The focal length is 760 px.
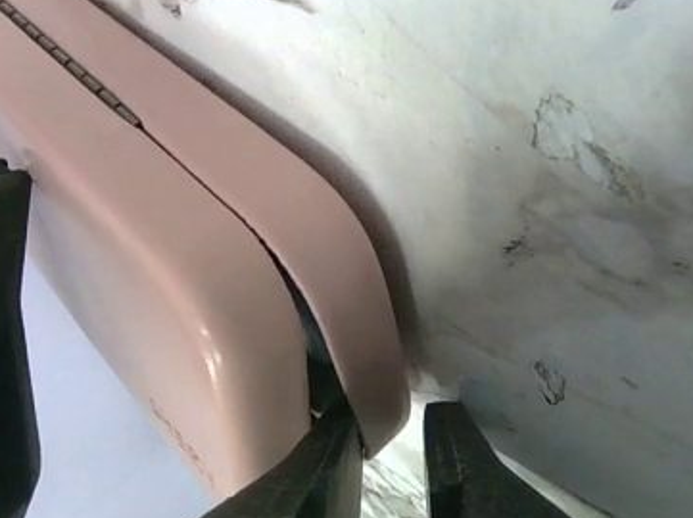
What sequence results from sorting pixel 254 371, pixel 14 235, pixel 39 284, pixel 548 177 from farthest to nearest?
pixel 39 284 > pixel 14 235 > pixel 254 371 > pixel 548 177

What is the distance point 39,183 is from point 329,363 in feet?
0.221

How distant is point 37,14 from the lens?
159mm

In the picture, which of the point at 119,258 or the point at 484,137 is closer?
the point at 484,137

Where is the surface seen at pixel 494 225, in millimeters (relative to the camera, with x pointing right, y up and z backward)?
(19, 4, -95)

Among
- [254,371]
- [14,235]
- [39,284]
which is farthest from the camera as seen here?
[39,284]

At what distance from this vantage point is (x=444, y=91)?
87mm

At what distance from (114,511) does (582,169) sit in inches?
34.33

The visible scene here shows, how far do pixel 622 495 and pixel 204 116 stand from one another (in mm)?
91

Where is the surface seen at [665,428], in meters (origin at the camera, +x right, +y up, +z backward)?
(0.040, -0.022, -0.091)

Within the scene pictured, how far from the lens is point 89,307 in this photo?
17.7 cm

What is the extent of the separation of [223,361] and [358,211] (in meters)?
0.035

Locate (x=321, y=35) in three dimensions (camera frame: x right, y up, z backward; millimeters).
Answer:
(-3, 29, -101)

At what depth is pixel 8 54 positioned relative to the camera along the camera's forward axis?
150 mm

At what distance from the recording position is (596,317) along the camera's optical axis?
3.50 inches

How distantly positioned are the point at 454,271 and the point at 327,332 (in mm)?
21

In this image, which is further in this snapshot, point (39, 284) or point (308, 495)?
point (39, 284)

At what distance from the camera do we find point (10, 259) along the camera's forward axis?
152mm

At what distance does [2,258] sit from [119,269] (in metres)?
0.036

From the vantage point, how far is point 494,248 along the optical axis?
99 mm

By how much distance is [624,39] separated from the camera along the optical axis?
0.204 feet

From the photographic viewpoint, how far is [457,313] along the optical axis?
11.9cm
